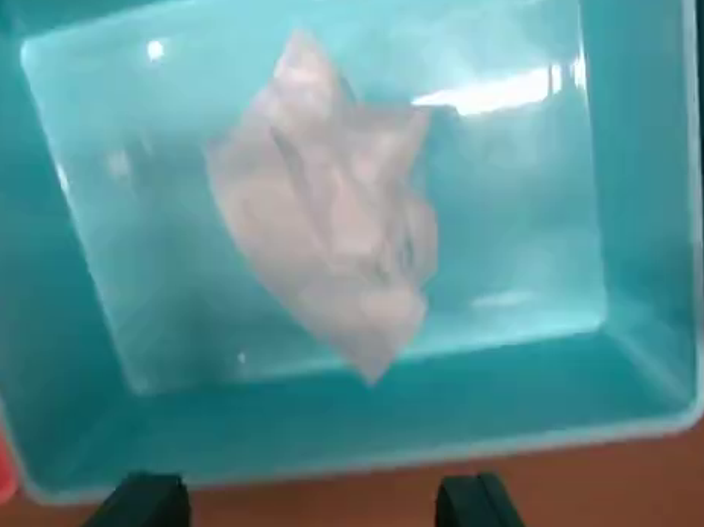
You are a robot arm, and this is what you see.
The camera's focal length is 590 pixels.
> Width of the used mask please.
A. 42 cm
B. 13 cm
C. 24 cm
B.
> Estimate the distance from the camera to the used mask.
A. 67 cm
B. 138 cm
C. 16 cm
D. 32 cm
D.
